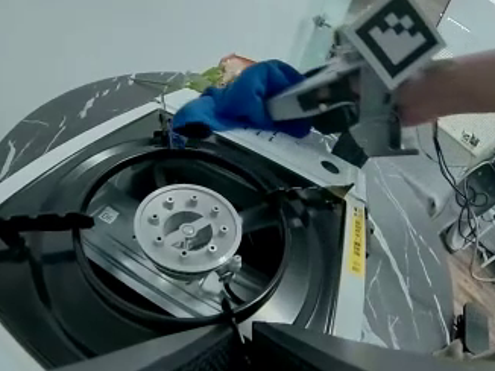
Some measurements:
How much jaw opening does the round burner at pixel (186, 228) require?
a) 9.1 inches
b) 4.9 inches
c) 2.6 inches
c
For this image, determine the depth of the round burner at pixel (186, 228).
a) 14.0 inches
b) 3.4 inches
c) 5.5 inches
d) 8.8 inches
c
